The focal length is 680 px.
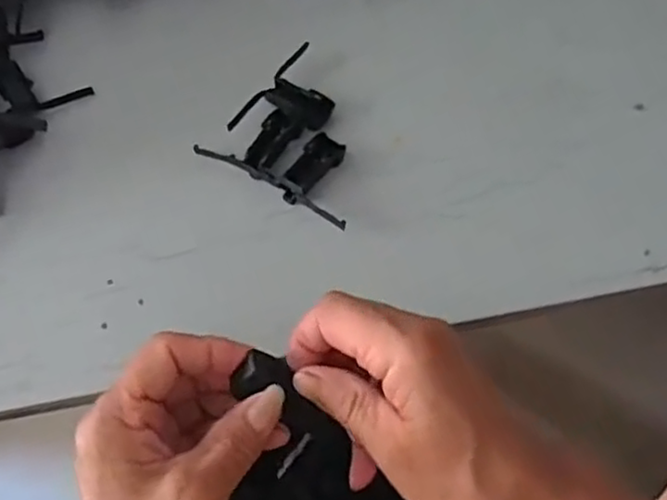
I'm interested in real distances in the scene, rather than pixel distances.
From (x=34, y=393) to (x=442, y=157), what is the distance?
26.8 cm

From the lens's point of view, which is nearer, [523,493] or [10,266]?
[523,493]

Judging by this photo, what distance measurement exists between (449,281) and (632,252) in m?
0.108

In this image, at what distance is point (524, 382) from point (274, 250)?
545 millimetres

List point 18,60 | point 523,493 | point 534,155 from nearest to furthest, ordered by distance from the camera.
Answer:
point 523,493, point 534,155, point 18,60

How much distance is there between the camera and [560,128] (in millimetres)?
432

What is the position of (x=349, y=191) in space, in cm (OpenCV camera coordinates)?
(1.0, -3.5, 40.6)

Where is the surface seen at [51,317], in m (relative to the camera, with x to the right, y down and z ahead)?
(-0.160, 0.038, 0.388)

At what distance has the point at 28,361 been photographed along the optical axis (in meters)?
0.377

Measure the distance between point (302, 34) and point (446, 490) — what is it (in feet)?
1.049

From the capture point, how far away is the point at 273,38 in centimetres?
47.0

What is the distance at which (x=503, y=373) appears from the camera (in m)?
0.835

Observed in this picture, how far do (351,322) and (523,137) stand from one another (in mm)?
211

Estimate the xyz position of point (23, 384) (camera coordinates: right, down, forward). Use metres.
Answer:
(-0.167, 0.073, 0.370)

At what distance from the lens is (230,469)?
26.7 centimetres

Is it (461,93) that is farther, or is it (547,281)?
(461,93)

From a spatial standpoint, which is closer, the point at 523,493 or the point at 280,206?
the point at 523,493

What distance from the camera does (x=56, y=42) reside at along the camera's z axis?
1.572 ft

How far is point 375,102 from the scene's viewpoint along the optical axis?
439 mm

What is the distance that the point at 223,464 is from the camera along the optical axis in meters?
0.265

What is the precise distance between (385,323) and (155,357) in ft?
0.311

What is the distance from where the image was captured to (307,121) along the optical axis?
1.425ft

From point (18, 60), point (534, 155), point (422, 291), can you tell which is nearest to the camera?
point (422, 291)
